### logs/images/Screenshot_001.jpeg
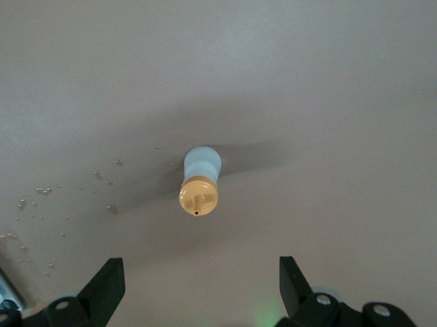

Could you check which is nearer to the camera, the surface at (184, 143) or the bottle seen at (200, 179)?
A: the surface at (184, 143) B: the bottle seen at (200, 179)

B

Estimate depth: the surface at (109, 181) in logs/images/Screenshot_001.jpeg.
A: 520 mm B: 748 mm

A

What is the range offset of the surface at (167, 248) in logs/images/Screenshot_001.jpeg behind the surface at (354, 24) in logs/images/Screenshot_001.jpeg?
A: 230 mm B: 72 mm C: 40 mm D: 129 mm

D

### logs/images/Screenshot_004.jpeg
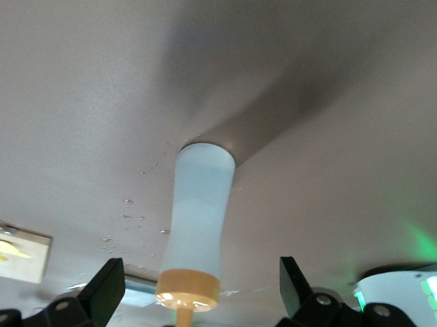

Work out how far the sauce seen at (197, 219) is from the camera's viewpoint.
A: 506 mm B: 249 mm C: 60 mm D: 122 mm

B

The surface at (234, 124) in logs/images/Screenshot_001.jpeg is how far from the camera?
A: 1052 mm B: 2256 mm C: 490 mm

C

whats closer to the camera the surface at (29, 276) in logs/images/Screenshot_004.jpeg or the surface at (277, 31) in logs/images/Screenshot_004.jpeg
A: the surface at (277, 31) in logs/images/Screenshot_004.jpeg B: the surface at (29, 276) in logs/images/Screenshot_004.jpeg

A

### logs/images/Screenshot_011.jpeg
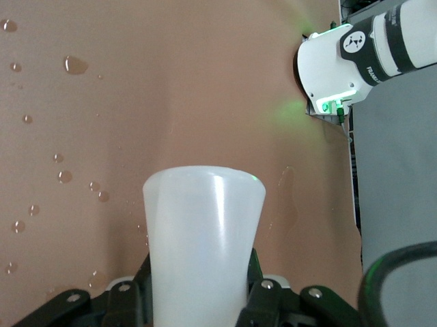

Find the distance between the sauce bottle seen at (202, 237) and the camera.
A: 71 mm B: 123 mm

B

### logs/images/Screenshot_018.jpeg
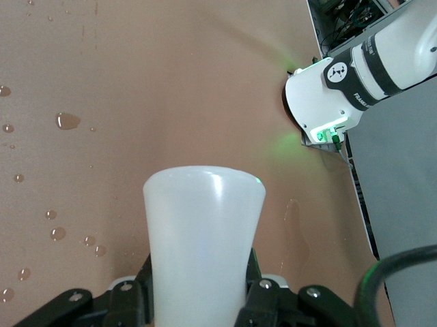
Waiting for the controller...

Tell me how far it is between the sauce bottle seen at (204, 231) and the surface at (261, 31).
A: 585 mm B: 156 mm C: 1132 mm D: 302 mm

A

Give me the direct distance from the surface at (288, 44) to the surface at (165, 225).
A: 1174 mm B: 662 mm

B

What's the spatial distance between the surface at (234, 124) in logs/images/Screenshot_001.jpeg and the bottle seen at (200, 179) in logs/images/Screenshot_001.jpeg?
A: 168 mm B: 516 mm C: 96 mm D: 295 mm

A

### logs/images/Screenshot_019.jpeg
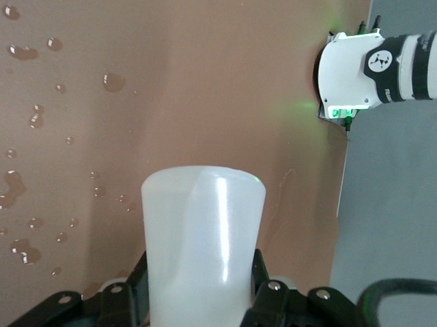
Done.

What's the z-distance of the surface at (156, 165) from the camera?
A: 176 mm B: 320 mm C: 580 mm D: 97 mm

B

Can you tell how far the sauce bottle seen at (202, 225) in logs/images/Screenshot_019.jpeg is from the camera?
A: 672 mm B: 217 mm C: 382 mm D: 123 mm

D

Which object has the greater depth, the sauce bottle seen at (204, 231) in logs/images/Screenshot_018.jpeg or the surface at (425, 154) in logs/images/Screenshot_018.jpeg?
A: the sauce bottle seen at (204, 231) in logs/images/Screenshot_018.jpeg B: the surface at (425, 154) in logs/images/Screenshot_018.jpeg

B

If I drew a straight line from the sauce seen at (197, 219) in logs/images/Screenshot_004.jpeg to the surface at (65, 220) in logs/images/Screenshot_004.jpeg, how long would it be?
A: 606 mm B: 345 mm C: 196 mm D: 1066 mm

B

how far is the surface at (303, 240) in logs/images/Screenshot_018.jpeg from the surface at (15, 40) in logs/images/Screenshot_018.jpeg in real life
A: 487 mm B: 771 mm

A

